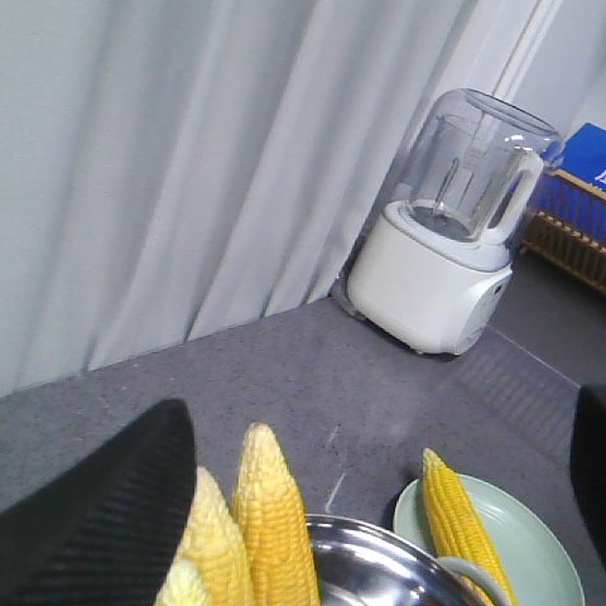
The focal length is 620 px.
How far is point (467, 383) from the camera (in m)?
0.916
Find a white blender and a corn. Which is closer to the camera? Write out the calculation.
White blender: at (431, 272), depth: about 86.5 cm
Corn: at (456, 527), depth: about 58.1 cm
Comparison: 58.1 < 86.5
Closer to the camera: corn
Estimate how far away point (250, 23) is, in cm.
55.6
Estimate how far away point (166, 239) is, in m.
0.606
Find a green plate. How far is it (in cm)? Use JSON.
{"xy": [538, 567], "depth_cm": 63.5}
